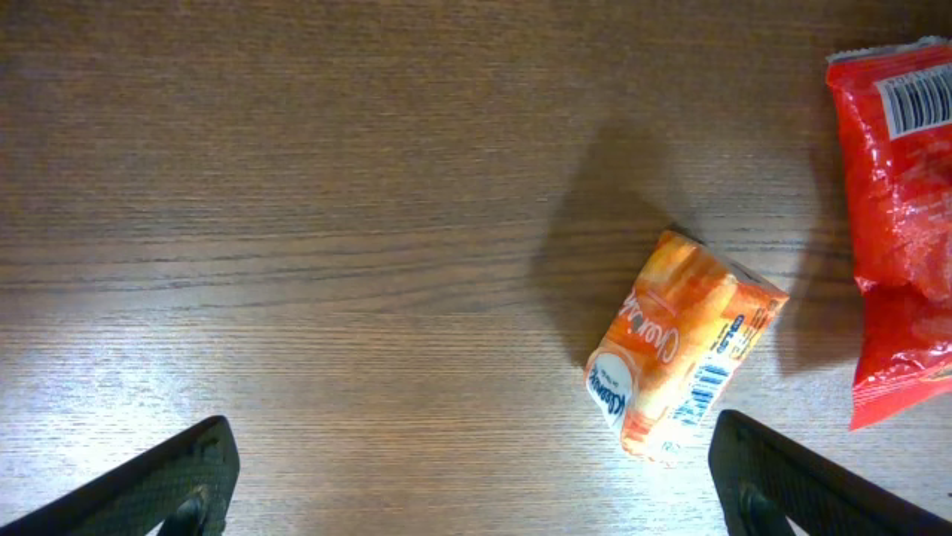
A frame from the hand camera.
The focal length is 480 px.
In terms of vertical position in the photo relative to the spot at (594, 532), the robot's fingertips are further up.
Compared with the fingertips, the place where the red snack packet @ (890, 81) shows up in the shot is higher.
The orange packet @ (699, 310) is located 10 cm from the end effector's fingertips.
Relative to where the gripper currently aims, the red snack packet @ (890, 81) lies 14 cm right and 6 cm up.
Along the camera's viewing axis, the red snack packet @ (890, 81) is 17 cm out.
